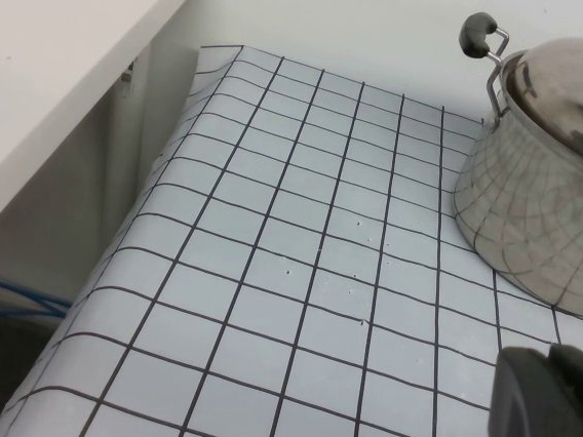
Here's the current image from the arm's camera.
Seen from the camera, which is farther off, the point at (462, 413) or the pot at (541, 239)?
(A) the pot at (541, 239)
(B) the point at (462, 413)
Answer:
(A) the pot at (541, 239)
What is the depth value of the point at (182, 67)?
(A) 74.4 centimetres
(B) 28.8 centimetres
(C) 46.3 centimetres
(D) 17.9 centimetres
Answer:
(A) 74.4 centimetres
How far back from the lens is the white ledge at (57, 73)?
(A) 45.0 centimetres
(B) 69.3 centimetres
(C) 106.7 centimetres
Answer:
(A) 45.0 centimetres
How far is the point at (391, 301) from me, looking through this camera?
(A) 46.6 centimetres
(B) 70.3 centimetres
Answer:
(A) 46.6 centimetres
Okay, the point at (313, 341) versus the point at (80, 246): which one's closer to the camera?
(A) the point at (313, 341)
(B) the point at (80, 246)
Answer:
(A) the point at (313, 341)
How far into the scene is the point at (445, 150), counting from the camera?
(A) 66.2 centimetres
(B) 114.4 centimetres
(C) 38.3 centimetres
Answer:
(A) 66.2 centimetres
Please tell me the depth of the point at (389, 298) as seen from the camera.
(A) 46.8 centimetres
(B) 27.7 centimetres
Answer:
(A) 46.8 centimetres
